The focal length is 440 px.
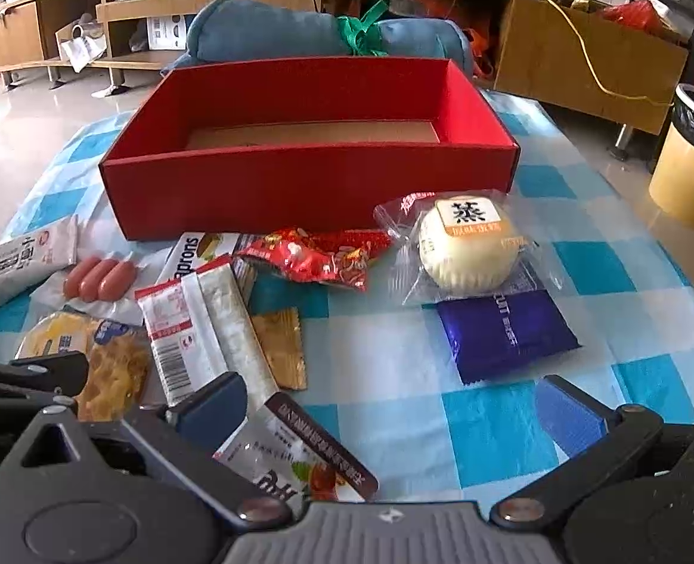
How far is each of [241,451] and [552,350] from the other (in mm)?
171

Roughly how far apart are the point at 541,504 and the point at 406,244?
20.5 centimetres

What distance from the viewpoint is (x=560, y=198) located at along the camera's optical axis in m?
0.338

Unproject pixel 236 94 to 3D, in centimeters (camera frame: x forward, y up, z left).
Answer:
(39.1, 17.8, 10.9)

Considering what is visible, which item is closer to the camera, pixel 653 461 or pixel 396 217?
pixel 653 461

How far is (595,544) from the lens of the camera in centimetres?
4.3

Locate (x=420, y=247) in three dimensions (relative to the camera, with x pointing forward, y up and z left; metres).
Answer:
(0.247, 0.020, -0.041)

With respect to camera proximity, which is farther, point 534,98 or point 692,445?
point 534,98

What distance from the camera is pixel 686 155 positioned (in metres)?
0.704

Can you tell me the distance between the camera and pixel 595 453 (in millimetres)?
66

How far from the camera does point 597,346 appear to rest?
0.782 ft

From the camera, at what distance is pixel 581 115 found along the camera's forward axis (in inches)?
43.77

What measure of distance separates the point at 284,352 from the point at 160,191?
136 millimetres

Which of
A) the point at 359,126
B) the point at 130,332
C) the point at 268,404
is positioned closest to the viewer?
the point at 268,404

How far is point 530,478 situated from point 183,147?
0.381m

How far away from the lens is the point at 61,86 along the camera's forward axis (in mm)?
1235

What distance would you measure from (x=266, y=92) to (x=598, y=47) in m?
0.743

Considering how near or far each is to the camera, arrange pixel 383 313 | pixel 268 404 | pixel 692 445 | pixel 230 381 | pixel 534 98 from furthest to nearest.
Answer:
pixel 534 98, pixel 383 313, pixel 268 404, pixel 230 381, pixel 692 445

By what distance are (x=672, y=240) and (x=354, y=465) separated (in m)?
0.901

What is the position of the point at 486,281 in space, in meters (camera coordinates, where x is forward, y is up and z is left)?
(0.232, 0.000, -0.075)

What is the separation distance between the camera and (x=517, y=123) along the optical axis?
1.403 ft

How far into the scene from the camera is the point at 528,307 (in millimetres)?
243

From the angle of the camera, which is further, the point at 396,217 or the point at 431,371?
the point at 396,217
